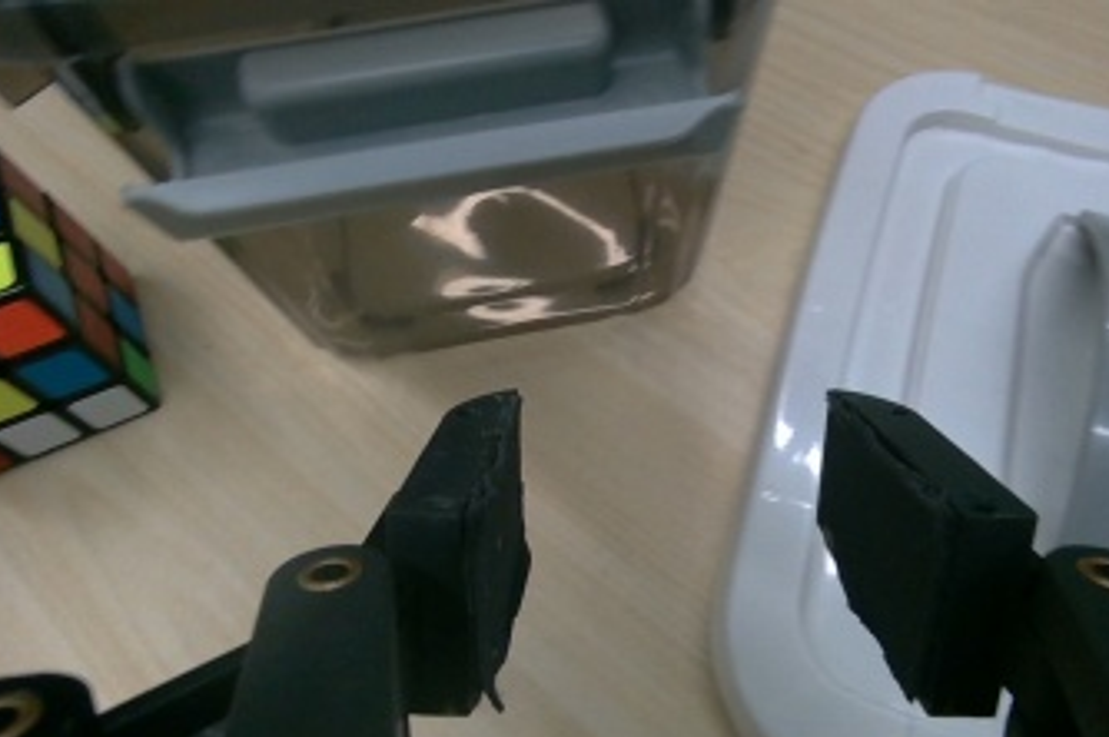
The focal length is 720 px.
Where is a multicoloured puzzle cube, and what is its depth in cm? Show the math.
Pixel: (31, 373)
Endpoints: (33, 187), (33, 456)
Span in the image = 456 − 187 = 269 px
Real span ≈ 7.3 cm
Depth = focal length × real span ÷ span in the image = 720 × 7.3 ÷ 269 = 19.5 cm
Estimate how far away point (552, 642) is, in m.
0.178
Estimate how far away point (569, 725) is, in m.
0.169
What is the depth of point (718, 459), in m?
0.200
